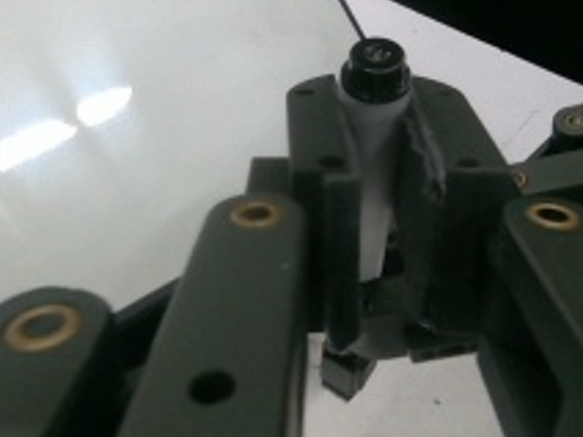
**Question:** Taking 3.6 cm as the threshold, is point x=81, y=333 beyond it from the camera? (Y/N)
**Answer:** Y.

